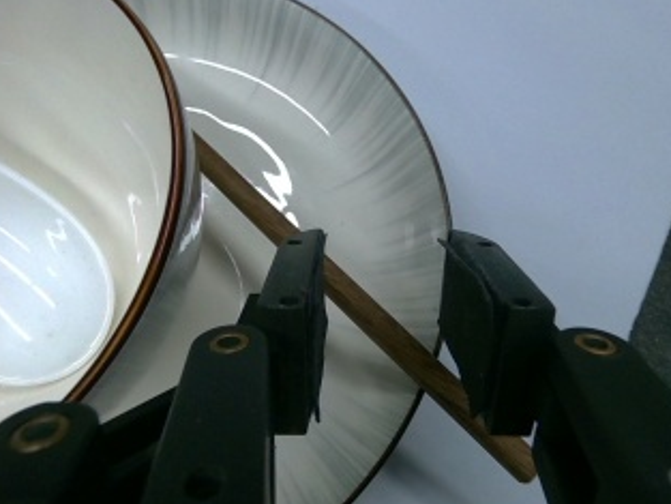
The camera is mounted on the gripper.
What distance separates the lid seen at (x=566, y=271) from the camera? I'd need a view that shows the lid, and this one doesn't.
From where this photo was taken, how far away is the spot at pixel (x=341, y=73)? about 14.6 centimeters
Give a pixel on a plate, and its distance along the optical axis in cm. (x=363, y=146), 14.5 centimeters
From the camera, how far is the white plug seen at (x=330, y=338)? I'd need a view that shows the white plug, and this one doesn't.
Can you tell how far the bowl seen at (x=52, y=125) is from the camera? about 13.1 centimeters
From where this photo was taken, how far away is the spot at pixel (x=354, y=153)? about 14.7 centimeters
